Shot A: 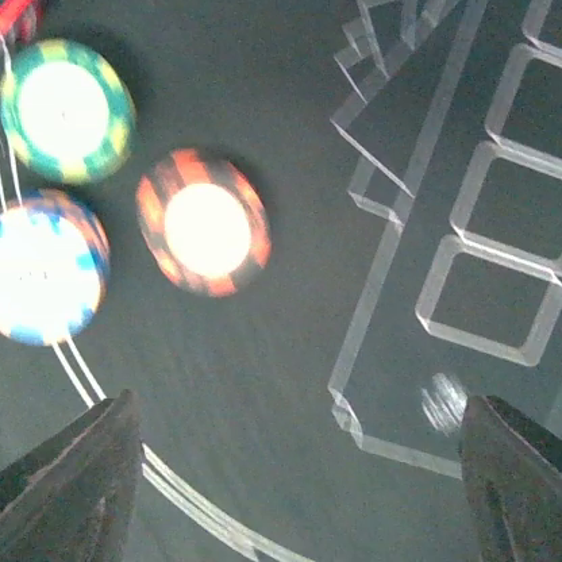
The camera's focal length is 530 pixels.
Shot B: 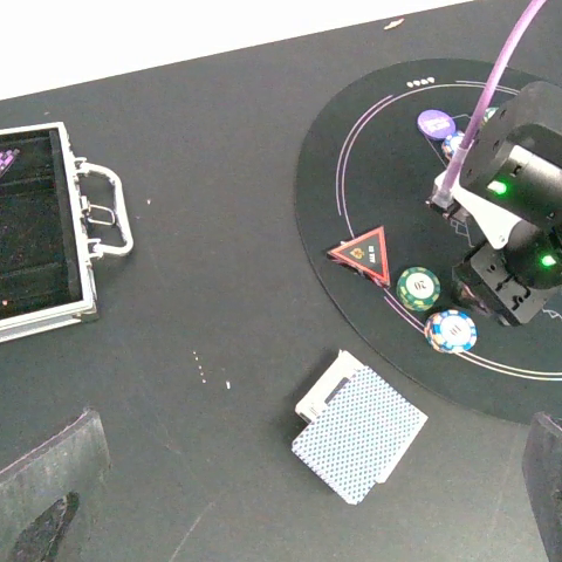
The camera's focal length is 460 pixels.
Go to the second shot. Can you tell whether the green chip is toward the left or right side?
Right
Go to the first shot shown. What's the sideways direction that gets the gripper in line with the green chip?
Left
